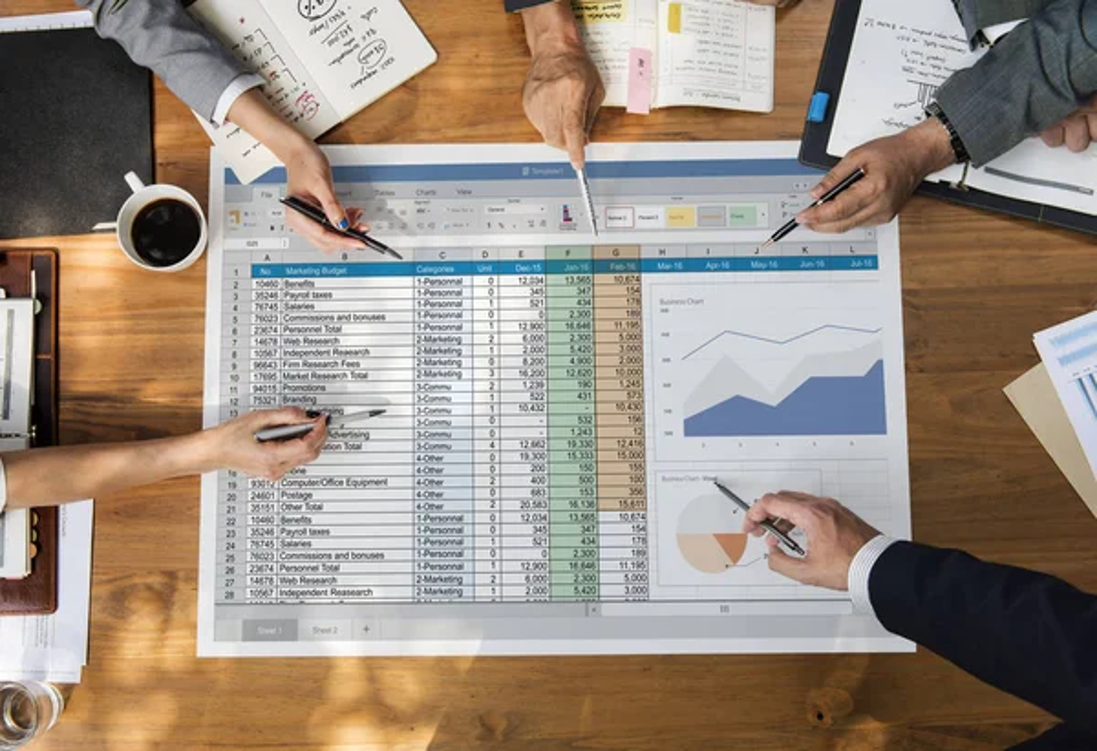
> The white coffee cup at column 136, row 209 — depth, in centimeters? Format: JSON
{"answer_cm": 122.7}
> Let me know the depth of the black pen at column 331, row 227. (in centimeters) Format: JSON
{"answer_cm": 122.3}
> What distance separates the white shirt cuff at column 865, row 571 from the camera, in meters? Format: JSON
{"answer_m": 1.077}
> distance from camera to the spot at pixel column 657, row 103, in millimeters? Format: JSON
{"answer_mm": 1257}
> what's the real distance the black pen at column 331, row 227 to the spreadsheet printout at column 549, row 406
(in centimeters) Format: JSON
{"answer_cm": 29.7}
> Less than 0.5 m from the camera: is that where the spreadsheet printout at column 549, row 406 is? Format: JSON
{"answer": false}
